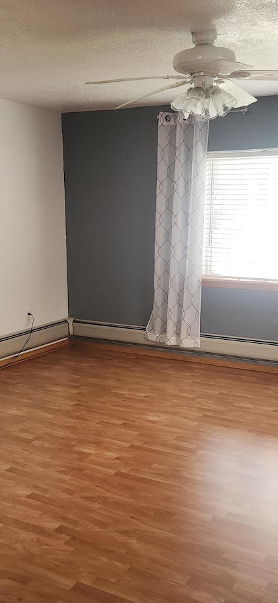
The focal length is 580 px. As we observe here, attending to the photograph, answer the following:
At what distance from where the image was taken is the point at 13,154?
552 cm

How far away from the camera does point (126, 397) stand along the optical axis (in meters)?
4.55

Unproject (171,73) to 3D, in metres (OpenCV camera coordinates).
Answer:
(0.23, -1.61, 4.26)

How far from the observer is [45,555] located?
2436 mm

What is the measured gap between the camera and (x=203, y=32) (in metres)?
3.18

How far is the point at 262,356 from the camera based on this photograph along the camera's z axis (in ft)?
17.6

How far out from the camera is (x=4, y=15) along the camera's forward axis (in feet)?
9.54

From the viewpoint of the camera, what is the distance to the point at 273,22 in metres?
3.09

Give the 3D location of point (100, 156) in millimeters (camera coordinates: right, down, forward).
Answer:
(-393, -1471, 6037)

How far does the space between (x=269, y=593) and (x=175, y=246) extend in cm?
373

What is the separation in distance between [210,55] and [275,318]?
108 inches

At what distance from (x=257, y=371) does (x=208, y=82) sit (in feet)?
9.55

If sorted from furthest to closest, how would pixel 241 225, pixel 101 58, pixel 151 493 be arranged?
pixel 241 225, pixel 101 58, pixel 151 493

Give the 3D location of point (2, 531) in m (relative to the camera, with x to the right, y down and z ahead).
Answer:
(-0.63, 1.07, 2.62)

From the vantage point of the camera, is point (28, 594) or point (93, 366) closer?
point (28, 594)

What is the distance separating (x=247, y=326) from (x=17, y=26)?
3315 mm

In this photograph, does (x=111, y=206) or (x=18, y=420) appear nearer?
(x=18, y=420)

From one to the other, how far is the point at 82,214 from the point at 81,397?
241 cm

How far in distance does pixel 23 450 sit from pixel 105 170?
11.1ft

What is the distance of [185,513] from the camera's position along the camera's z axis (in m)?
2.82

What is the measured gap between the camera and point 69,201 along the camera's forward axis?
6314mm

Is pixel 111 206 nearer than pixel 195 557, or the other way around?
pixel 195 557

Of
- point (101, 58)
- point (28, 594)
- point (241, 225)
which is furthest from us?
point (241, 225)
